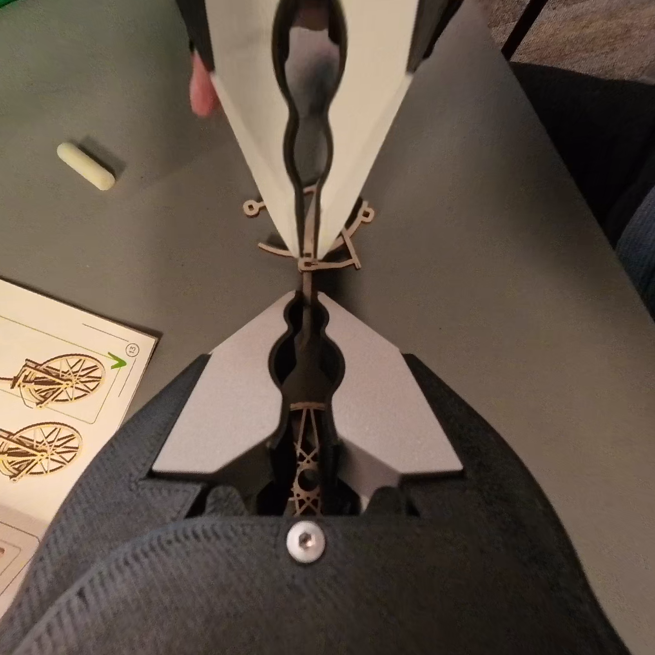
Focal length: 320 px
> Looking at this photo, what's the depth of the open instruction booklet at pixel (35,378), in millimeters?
137mm
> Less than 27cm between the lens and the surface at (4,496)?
yes
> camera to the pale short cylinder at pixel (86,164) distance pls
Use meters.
0.147m
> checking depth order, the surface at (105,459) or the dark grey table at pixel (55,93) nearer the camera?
the surface at (105,459)
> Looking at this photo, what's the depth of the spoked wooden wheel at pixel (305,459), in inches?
5.5in
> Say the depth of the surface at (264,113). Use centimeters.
10.0cm
